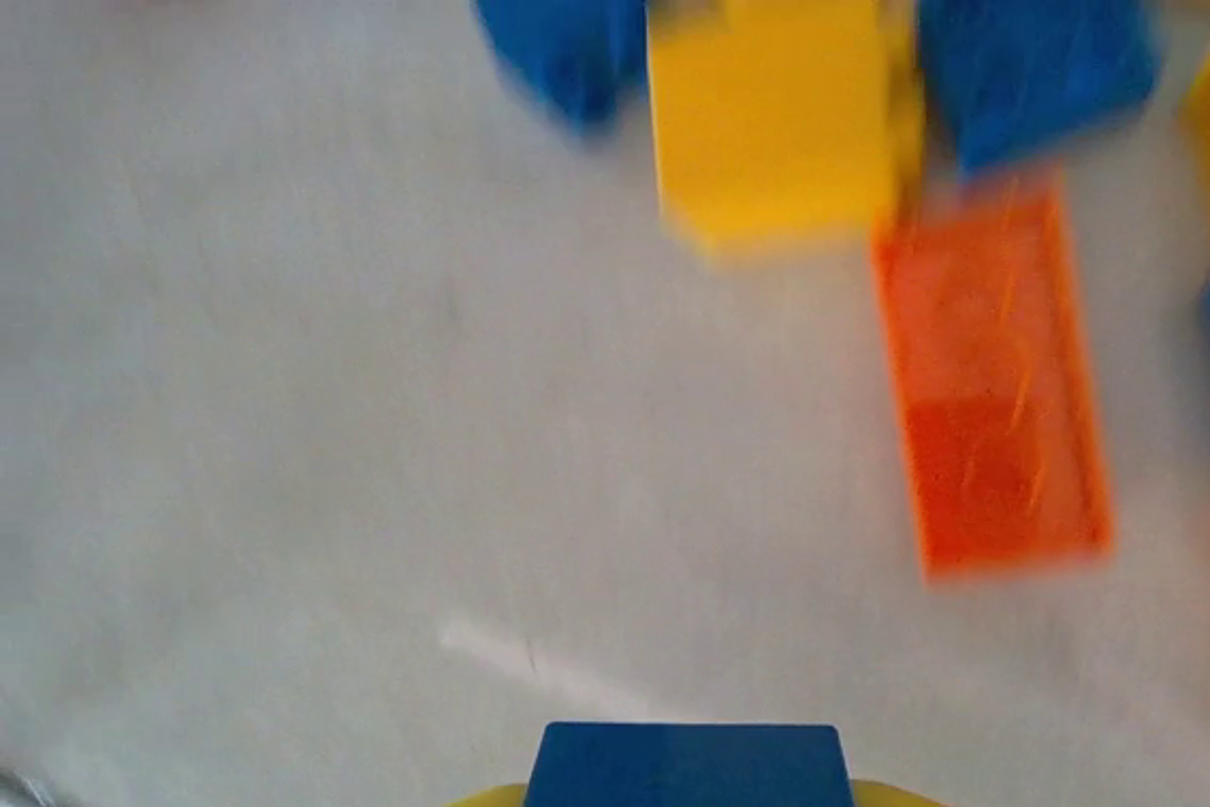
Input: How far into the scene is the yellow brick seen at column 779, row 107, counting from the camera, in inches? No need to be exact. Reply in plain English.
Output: In camera coordinates, the yellow brick seen at column 779, row 107 has a depth of 5 inches.
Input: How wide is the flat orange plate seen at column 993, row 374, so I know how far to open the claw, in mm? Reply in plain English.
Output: For the flat orange plate seen at column 993, row 374, the width is 32 millimetres.
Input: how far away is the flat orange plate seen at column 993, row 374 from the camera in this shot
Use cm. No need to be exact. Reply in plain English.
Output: Looking through the camera, the flat orange plate seen at column 993, row 374 is about 15 centimetres away.
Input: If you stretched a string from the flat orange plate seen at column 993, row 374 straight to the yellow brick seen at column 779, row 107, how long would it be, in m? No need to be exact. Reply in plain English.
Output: The flat orange plate seen at column 993, row 374 and the yellow brick seen at column 779, row 107 sit about 0.06 metres from each other.
